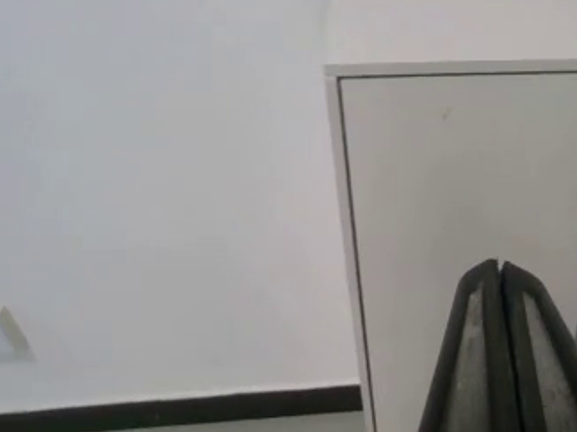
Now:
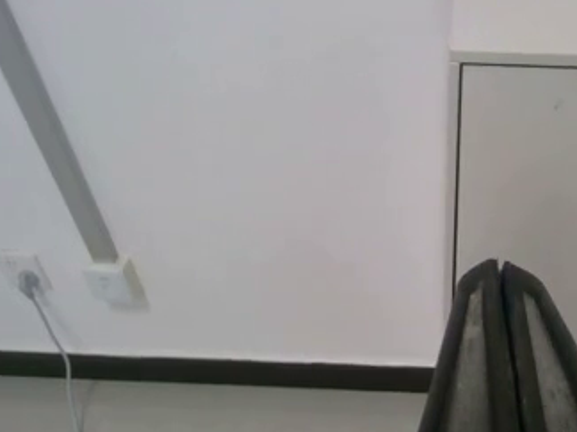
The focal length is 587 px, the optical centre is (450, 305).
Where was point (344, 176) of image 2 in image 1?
[237, 198]
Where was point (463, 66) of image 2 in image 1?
[341, 80]
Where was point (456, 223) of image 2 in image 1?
[354, 244]
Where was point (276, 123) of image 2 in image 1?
[154, 147]
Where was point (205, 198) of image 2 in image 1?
[83, 233]
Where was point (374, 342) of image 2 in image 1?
[292, 366]
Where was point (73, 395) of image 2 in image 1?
out of view
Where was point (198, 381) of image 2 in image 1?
[102, 429]
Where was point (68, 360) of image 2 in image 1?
out of view
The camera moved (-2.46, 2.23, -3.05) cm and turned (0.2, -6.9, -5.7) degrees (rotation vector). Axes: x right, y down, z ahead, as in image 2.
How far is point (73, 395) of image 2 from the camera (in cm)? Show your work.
Match in image 1: out of view, so can't triangulate
Estimated depth ≈ 121.5 cm
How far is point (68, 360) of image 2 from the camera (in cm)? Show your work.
Match in image 1: out of view, so can't triangulate
Estimated depth ≈ 120.0 cm
